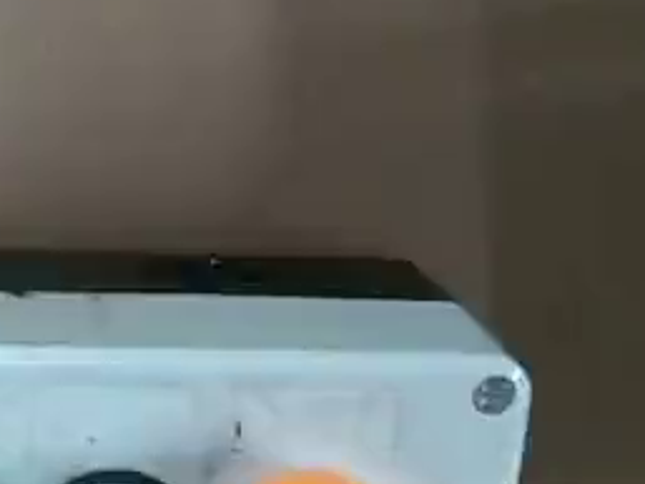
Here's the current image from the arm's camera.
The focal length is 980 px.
| measured distance the spot at x=179, y=477 to the spot at x=608, y=357 (millimetres) | 122 |
| more distant of the spot at x=179, y=477 / the spot at x=390, y=28 | spot at x=390, y=28 |
| the spot at x=169, y=457 range from camera (millimetres) | 158 |
